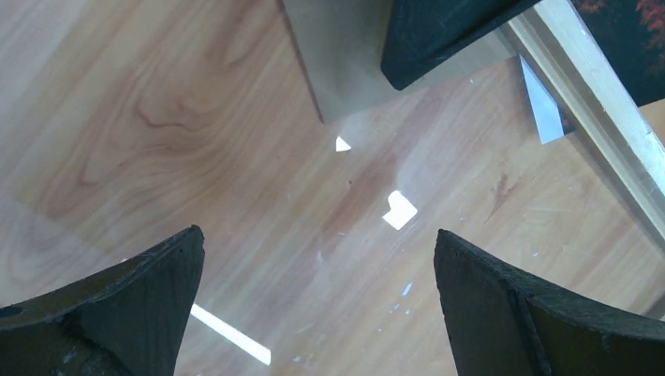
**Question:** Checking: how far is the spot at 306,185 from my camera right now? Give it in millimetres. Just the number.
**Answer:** 202

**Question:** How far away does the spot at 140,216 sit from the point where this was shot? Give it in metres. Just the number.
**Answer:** 0.188

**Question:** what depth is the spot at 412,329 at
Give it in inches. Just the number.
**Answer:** 8.9

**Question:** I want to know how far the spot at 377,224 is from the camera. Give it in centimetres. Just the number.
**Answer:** 21.3

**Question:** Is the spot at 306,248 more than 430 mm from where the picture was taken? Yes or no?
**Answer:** no

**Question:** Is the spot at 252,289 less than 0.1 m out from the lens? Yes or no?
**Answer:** no

